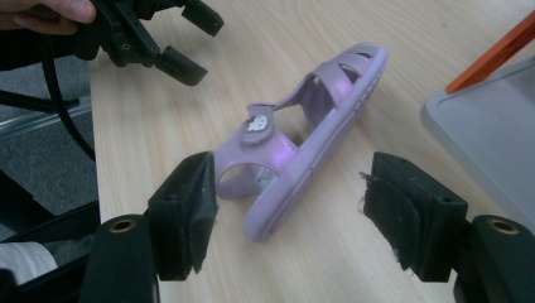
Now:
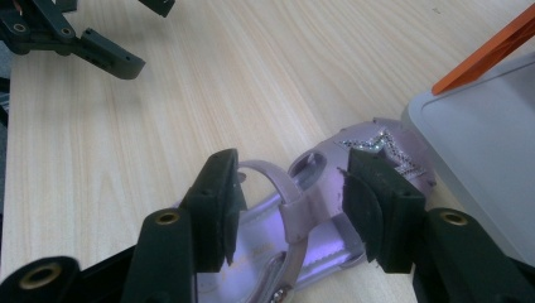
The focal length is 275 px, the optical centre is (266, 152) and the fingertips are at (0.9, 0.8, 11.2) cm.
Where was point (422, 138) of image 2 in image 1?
[440, 130]
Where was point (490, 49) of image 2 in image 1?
[493, 55]
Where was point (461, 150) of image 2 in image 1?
[474, 139]
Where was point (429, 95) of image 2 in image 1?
[443, 94]
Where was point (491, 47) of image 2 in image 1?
[494, 52]
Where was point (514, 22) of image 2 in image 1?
[512, 31]
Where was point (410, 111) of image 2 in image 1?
[429, 108]
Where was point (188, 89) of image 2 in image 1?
[238, 94]
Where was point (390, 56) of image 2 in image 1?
[407, 64]
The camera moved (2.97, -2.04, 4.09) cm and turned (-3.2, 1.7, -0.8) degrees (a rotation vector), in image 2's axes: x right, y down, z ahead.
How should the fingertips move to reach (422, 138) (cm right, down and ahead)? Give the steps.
In image 1: (440, 130)
Lens distortion: small
Without the rotation = (440, 130) rotated by (3.2, -1.7, 0.8) degrees = (430, 117)
Shift in y = 117 - 138 = -21 px
Pixels from centre = 117 - 152 = -35 px
Depth = (focal length * move down - pixels from centre * move ahead) / shift = (275 * (-2.04) - (-35) * 4.09) / (-21) = (-561 - (-143.15)) / (-21) = -417.85 / (-21) = 19.9 cm
Right of the camera = (x - centre x) * depth / focal length = (422 - 266) * 19.9 / 275 = 11.3 cm
Down from the camera = (y - centre y) * depth / focal length = (138 - 152) * 19.9 / 275 = -1.0 cm
Offset = (right, down, depth) - fingertips = (11.3, -1.0, 19.9) - (0.9, 0.8, 11.2) = (10.4, -1.8, 8.7) cm
Would closing now pinch that exact spot? no
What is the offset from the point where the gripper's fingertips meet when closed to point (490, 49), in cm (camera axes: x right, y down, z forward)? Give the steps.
In image 1: (493, 55)
Lens distortion: small
Without the rotation = (493, 55) rotated by (3.2, -1.7, 0.8) degrees = (486, 43)
Shift in y = 43 - 49 = -6 px, too small to triangulate
Depth ~ 17.8 cm
Right of the camera ~ 14.7 cm
Down from the camera ~ -6.7 cm
Offset = (right, down, depth) - fingertips = (14.7, -6.7, 17.8) - (0.9, 0.8, 11.2) = (13.8, -7.5, 6.6) cm
Would closing now pinch that exact spot? no
